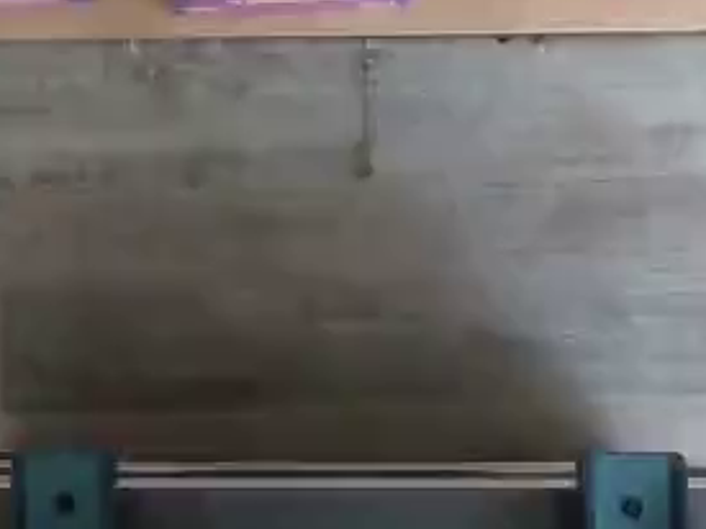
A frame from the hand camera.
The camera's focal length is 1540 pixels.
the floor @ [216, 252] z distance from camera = 99.5 cm.
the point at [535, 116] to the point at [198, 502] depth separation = 33.0 cm.
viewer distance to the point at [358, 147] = 99.8 cm.
